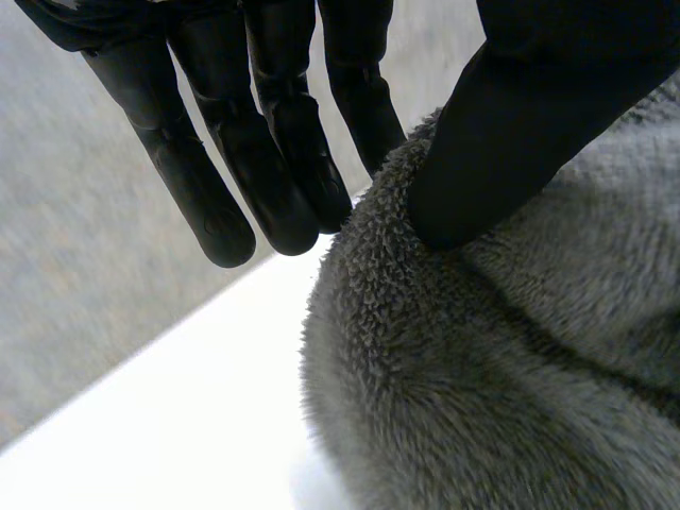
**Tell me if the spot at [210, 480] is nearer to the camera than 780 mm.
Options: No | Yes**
Yes

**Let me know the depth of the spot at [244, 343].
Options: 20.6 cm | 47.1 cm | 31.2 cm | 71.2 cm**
47.1 cm

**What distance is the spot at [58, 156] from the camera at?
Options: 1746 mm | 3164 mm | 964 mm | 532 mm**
532 mm

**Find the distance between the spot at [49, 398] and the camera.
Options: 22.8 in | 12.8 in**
22.8 in

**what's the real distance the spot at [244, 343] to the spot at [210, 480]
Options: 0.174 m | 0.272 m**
0.174 m

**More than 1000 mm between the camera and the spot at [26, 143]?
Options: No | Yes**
No

